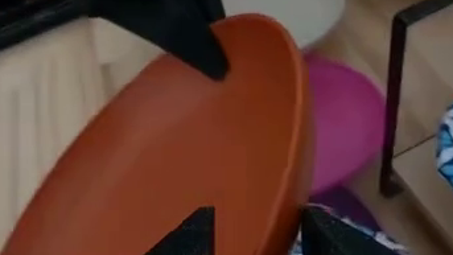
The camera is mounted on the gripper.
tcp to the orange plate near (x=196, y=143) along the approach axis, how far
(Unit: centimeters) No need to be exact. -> 10 centimeters
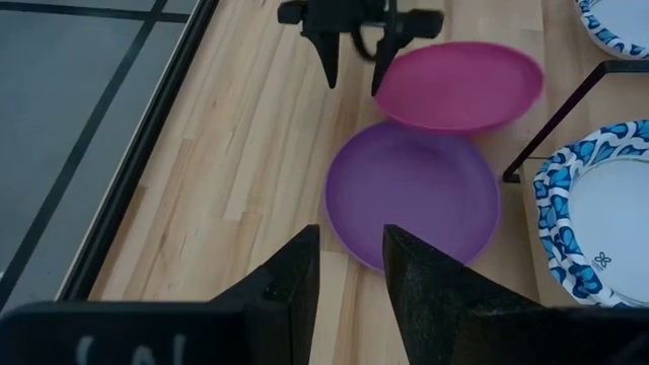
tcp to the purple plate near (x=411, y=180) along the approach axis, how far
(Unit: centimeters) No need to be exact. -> 28 centimeters
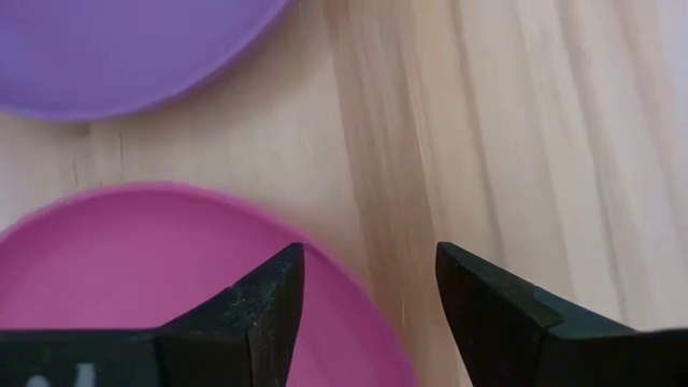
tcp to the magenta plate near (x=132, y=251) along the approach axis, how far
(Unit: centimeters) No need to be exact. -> 3 centimeters
